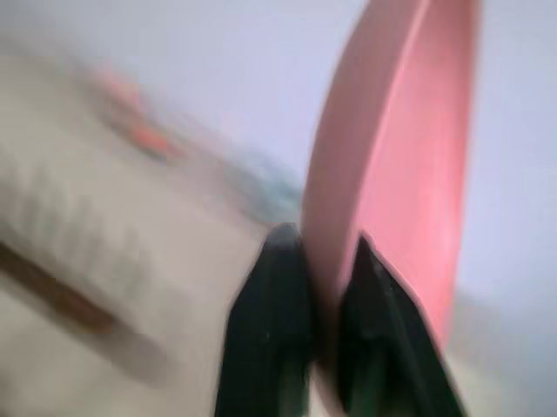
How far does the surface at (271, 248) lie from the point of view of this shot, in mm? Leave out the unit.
73
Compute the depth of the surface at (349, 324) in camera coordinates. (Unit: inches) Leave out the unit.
2.4
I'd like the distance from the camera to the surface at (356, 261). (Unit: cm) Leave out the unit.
6.7
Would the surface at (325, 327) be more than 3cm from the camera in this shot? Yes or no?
yes
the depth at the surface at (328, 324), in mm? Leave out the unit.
67
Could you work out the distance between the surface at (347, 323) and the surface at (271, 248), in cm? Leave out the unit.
2.2
